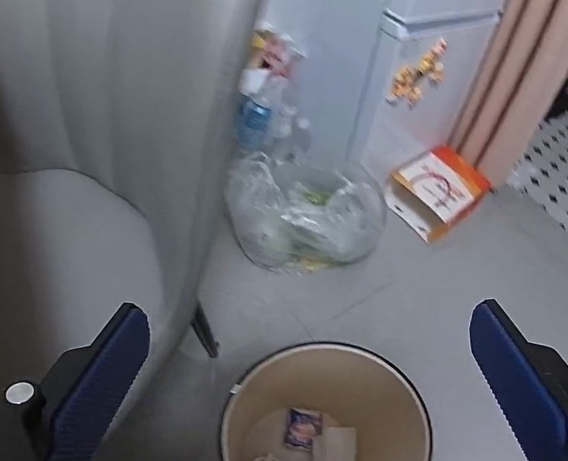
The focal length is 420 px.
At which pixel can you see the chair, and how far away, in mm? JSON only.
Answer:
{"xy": [118, 83], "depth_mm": 448}

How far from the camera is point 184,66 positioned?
31.0 cm

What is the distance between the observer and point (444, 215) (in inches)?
41.91

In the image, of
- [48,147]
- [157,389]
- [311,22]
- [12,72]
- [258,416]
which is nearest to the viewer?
[12,72]

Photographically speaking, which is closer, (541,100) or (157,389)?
(157,389)

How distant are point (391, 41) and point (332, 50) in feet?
0.59

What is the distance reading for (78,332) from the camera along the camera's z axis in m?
0.44

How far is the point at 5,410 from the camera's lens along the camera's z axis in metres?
0.06

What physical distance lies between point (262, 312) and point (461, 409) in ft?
1.71

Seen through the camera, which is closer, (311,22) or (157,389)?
(157,389)

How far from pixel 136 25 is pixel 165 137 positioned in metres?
0.14

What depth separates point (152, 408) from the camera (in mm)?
790

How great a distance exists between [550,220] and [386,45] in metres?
0.93

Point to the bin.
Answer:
(233, 442)

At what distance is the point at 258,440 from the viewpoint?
61.4cm

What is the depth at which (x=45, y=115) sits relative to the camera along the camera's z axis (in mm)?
519

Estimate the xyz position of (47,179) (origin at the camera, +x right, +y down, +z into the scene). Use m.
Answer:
(-0.363, -0.069, 0.562)

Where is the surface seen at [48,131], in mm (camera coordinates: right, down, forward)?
(-351, -137, 536)

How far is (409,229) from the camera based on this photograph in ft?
3.78
